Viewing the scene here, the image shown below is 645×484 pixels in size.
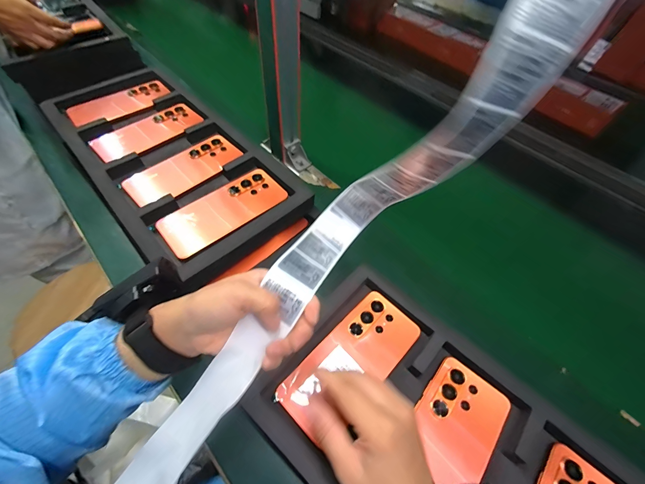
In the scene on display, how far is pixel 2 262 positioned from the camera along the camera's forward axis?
677 mm

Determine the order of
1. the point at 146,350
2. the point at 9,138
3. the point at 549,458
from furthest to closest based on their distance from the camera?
the point at 9,138 > the point at 549,458 > the point at 146,350

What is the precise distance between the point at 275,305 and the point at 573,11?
0.253 metres

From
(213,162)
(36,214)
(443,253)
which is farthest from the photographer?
(36,214)

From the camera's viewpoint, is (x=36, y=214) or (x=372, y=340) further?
(x=36, y=214)

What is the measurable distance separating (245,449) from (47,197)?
2.228ft

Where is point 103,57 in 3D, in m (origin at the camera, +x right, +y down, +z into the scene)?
(-0.446, -0.376, 0.606)

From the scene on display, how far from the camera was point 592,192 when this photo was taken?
64.8 centimetres

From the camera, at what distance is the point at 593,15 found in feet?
0.495

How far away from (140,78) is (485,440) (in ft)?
2.566

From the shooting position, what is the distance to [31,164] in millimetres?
604

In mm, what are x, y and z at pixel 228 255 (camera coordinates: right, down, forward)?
(-115, 17, 363)

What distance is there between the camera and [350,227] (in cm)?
32.9

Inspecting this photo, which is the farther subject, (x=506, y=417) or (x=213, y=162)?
(x=213, y=162)

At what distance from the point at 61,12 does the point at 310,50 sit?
779mm

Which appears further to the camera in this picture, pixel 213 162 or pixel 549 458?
pixel 213 162

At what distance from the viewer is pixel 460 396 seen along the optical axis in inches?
12.58

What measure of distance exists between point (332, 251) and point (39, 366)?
0.256 m

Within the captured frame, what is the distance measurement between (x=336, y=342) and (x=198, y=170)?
33.2 centimetres

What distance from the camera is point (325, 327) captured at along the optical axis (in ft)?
1.184

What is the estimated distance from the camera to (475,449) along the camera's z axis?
0.970ft

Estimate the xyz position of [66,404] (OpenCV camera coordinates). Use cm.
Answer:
(-19.0, 12.0, 22.1)

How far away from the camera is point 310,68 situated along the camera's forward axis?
1259 millimetres
